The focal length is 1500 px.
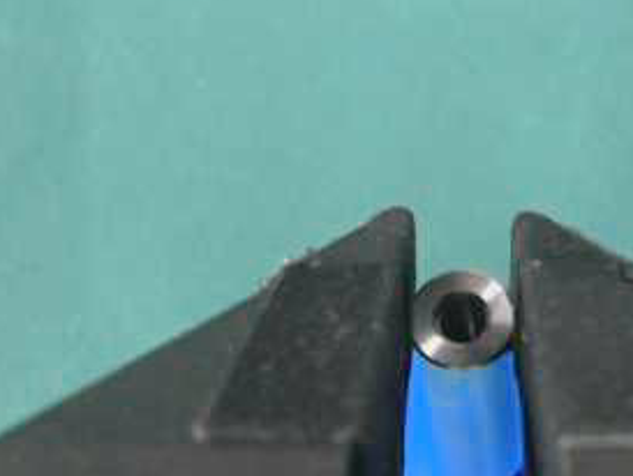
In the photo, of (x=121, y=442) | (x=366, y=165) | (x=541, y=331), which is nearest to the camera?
(x=121, y=442)

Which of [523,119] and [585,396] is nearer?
[585,396]

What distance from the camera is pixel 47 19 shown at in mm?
336

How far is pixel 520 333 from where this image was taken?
145mm

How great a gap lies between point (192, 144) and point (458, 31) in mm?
62

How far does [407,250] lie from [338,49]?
0.620 feet

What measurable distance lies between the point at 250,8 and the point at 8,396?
0.328 ft

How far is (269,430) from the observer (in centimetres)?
10.0

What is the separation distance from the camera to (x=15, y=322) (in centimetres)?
30.1

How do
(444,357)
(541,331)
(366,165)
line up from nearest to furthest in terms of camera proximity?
(541,331), (444,357), (366,165)

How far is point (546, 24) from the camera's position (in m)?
0.32

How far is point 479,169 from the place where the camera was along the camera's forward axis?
307 millimetres

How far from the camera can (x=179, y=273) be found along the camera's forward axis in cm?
30.2

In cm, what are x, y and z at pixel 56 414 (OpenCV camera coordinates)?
(-1.7, 1.2, 10.3)

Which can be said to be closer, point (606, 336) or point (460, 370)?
point (606, 336)

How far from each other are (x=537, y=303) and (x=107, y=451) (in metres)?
0.04

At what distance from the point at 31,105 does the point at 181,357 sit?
0.730 ft

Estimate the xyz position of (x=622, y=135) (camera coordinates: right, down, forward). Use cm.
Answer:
(6.3, -2.1, 30.7)

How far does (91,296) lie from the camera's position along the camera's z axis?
11.89 inches

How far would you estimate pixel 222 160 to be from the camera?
1.031 feet

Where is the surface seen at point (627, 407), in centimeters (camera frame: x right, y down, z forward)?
(2.1, 1.2, 10.1)

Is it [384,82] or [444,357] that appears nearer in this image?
[444,357]

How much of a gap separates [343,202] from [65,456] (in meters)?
0.21
